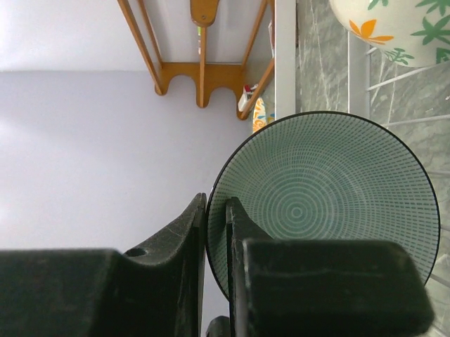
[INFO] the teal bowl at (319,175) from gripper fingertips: 6 centimetres
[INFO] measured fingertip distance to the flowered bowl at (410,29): 11 centimetres
